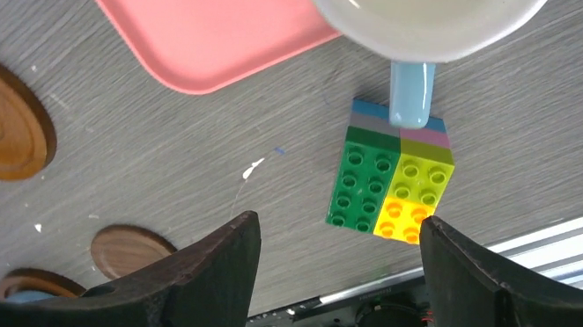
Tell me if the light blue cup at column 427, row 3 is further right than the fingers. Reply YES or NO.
YES
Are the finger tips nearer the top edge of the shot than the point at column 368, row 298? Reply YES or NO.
YES
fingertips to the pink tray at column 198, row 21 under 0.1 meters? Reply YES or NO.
NO
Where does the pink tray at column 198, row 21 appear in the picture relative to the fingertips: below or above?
above
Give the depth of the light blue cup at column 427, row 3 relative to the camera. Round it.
0.12 meters
